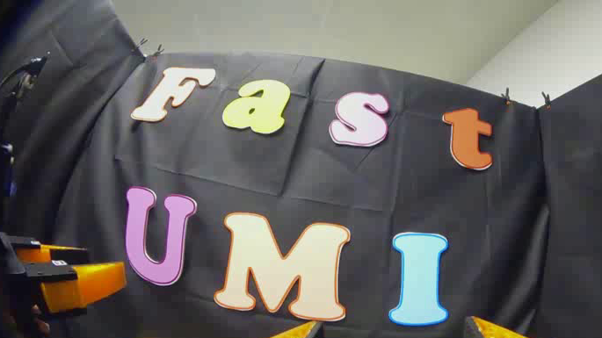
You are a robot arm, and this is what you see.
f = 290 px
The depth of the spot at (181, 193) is 87.3 cm.
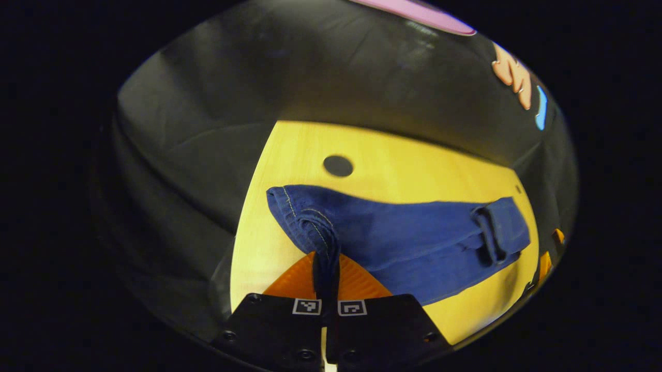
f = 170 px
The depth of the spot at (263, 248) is 18.9 cm.
